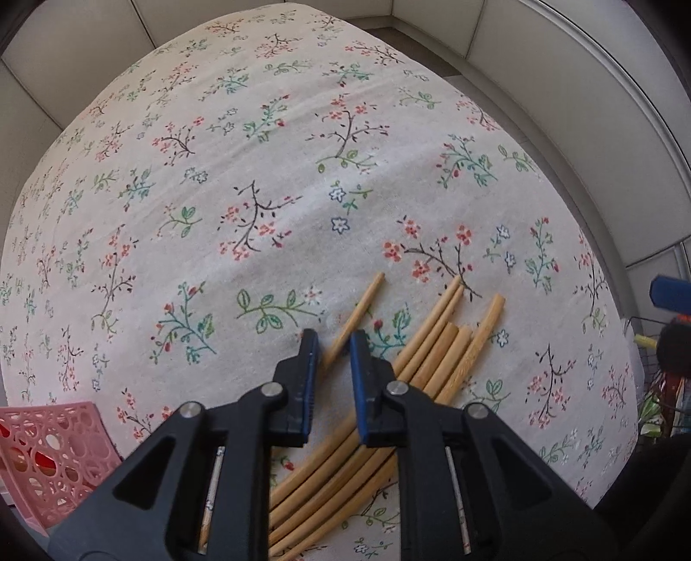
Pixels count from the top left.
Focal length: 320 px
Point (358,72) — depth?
Looks like 0.182 m.

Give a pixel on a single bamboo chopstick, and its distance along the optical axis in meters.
(359,311), 0.128 m

